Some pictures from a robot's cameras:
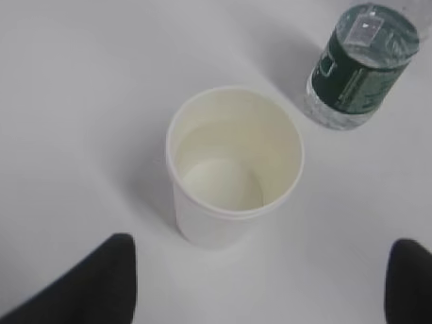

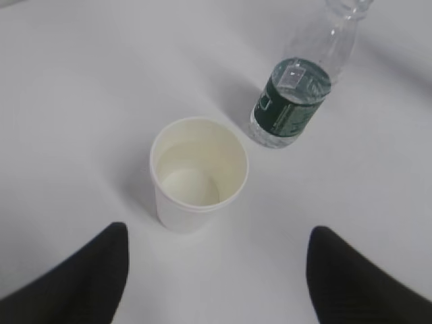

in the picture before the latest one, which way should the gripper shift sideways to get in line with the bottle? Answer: right
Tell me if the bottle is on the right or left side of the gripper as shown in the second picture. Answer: right
